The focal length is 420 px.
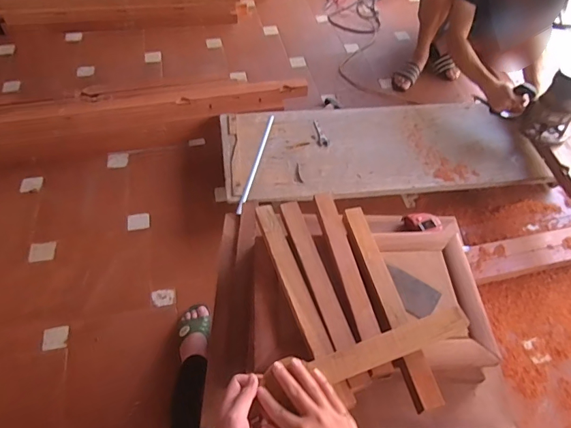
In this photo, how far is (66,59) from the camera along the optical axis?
206.6cm

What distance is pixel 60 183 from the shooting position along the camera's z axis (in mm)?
1567

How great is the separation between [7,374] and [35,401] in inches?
5.09

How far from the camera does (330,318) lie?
2.066 feet

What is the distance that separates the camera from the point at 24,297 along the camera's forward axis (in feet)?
4.24

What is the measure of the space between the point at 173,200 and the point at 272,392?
3.600 ft

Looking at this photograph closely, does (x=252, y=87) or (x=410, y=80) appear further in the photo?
(x=410, y=80)

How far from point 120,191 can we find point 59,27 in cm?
124.3

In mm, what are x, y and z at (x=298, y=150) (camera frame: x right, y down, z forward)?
(47, -228, 1490)

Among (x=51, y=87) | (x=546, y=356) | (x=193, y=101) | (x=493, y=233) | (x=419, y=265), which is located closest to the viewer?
(x=419, y=265)

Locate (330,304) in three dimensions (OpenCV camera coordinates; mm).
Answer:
(69, 139, 642)

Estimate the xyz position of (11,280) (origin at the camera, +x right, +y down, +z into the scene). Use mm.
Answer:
(-864, 210, 1317)

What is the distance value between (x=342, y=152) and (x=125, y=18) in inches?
60.06

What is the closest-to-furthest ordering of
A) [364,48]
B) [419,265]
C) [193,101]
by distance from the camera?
1. [419,265]
2. [193,101]
3. [364,48]

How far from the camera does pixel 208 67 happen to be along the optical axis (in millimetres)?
2059

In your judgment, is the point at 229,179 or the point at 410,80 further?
the point at 410,80

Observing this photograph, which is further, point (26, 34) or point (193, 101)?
point (26, 34)

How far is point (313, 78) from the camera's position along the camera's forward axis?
1.99 meters

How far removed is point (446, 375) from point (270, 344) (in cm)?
28.1

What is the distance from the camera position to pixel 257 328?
65.2 centimetres

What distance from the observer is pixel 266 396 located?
1.727ft

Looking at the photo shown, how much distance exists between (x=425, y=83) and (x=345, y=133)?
2.217ft

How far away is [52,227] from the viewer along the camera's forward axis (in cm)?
144.4
